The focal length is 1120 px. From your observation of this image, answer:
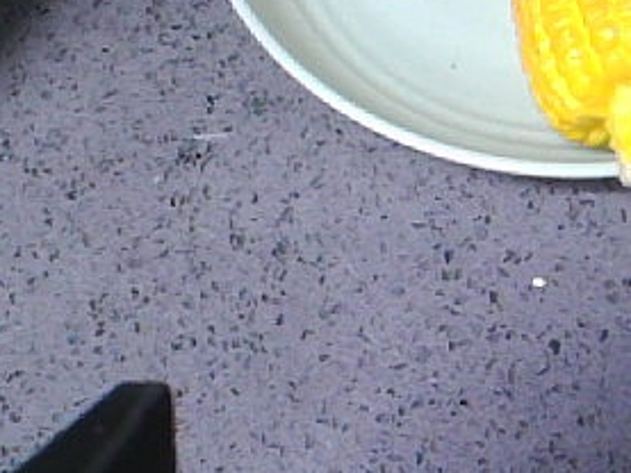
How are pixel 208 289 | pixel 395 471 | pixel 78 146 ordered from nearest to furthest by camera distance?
pixel 395 471
pixel 208 289
pixel 78 146

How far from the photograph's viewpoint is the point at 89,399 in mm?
269

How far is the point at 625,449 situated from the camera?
23.8cm

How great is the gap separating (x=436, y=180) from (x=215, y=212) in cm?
5.4

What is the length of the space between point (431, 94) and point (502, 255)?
0.04 meters

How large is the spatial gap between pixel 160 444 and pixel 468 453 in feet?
0.46

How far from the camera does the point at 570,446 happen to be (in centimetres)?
24.1

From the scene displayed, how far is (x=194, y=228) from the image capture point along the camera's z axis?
0.906ft

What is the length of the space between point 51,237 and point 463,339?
10.5 cm

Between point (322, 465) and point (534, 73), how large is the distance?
9.8 centimetres

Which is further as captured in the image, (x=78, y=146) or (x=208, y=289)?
(x=78, y=146)

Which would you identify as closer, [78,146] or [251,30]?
[251,30]

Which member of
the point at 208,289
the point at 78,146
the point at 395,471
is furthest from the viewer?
the point at 78,146

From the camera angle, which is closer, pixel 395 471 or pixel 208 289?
pixel 395 471

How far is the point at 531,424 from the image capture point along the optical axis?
0.801 ft

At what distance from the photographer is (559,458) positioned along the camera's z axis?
24.1 cm

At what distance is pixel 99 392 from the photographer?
269 mm

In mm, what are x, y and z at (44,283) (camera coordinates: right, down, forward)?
(-64, 11, 281)

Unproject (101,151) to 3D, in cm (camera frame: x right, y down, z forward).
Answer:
(-5.3, -2.2, 28.9)

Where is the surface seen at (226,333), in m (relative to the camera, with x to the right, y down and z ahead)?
(-0.020, 0.022, 0.266)

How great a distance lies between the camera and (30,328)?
0.28 meters

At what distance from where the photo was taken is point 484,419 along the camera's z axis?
0.810 feet

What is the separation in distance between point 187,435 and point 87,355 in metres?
0.03
